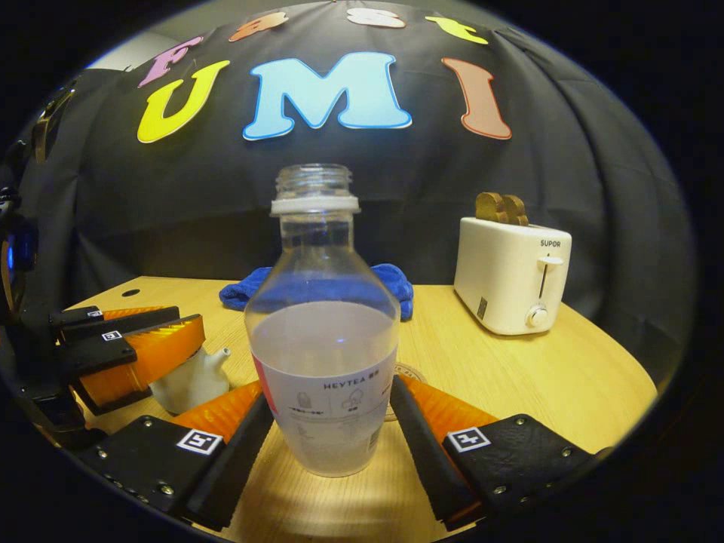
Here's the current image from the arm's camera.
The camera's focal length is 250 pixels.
1. Which is closer to where the photo was taken from, the spot at (484, 267) or the spot at (241, 396)?
spot at (241, 396)
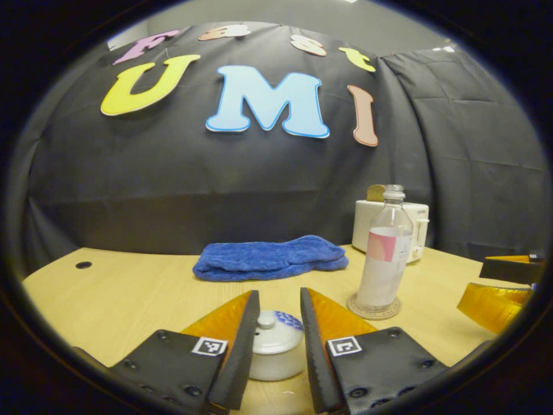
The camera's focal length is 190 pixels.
2. Which is closer to where the photo was taken from, the folded blue towel at (270, 259) or the spot at (411, 236)?
spot at (411, 236)
